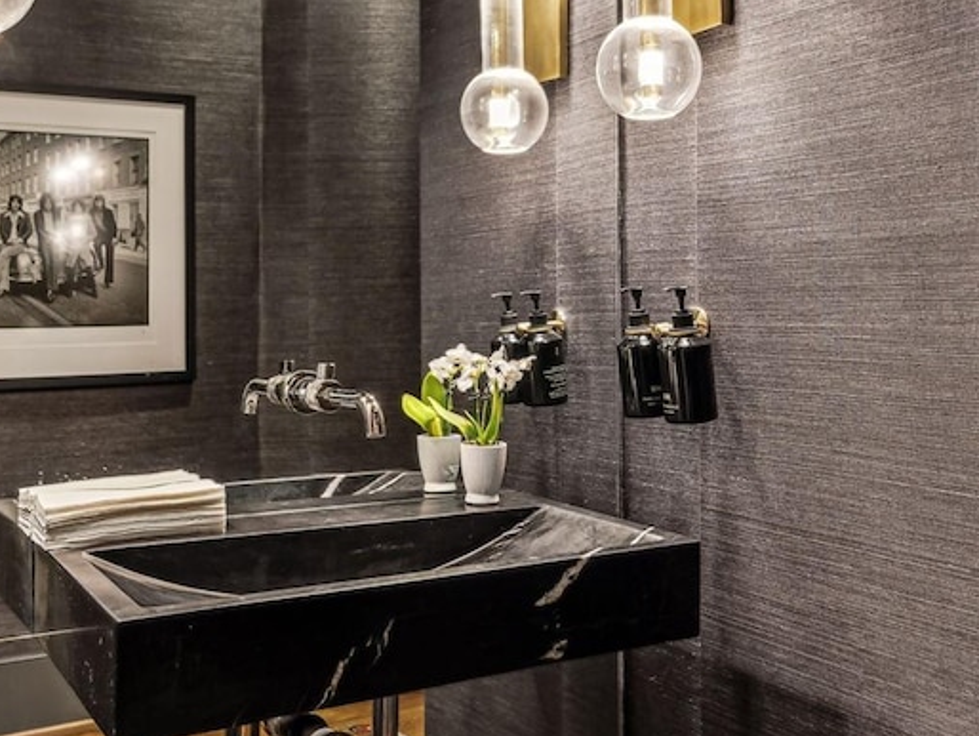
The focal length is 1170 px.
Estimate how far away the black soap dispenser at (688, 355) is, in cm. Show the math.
Edge pixels: (685, 287), (690, 425)
Real size ≈ 20.7 cm
Size in pixels = √((690 − 685)² + (425 − 287)²) = 138 px
Depth = focal length × real size ÷ size in pixels = 1170 × 20.7 ÷ 138 = 175.5 cm
